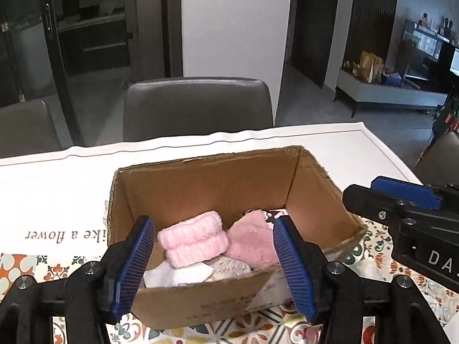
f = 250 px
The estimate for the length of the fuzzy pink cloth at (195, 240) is 3.0 inches.
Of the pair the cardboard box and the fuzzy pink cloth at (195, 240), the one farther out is the cardboard box.
